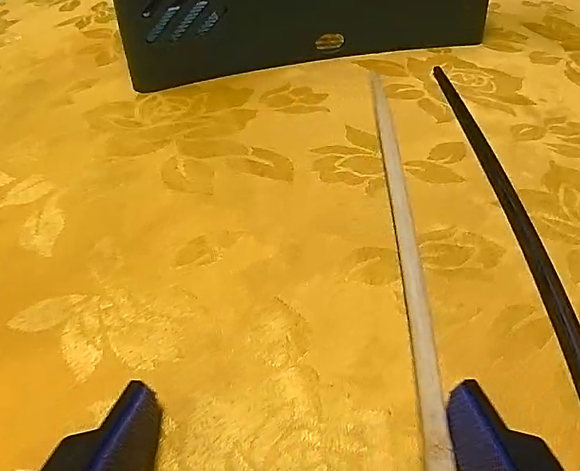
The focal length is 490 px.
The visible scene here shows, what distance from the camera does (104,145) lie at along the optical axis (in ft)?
0.68

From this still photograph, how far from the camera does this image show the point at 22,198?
18.7 cm

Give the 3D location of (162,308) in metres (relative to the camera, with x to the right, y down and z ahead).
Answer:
(-0.039, 0.022, 0.146)

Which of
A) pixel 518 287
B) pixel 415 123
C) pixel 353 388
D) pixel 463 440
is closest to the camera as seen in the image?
pixel 463 440

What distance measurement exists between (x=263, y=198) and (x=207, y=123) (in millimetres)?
59

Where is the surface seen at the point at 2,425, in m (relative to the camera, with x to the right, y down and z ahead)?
(-0.084, 0.054, 0.118)

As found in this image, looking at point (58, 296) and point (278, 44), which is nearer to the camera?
point (58, 296)

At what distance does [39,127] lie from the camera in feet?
0.74

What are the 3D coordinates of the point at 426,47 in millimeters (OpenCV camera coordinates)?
(80, -112, 269)

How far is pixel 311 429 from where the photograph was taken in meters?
0.12

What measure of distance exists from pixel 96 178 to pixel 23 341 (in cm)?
7.9

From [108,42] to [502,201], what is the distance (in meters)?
0.26

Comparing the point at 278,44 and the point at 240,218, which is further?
the point at 278,44

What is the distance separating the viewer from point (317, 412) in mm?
122

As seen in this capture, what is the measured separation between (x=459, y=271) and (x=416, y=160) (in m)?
0.06

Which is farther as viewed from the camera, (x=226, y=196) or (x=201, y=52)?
(x=201, y=52)

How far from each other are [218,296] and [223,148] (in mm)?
76

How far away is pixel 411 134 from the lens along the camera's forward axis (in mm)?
205

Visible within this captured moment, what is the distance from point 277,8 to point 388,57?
0.07m

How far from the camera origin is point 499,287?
0.15 metres

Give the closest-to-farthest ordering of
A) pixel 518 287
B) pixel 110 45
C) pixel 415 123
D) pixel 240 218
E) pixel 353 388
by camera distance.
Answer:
pixel 353 388 < pixel 518 287 < pixel 240 218 < pixel 415 123 < pixel 110 45

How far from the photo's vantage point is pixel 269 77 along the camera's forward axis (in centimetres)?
24.3

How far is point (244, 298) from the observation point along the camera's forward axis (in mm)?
148
